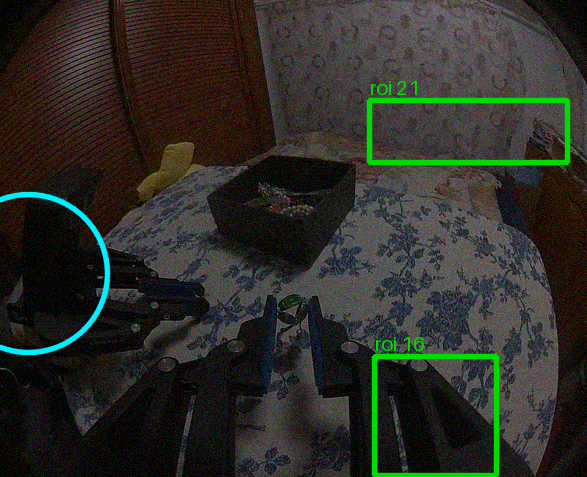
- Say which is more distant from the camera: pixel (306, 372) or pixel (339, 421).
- pixel (306, 372)
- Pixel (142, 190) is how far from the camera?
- 54.6 centimeters
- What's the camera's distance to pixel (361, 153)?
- 115.5 centimeters
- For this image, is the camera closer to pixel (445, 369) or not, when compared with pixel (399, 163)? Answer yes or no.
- yes
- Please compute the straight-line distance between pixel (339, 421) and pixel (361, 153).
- 127.6 centimeters
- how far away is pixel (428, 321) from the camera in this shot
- 15.3 centimeters
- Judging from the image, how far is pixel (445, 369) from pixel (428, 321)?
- 4.4 centimeters
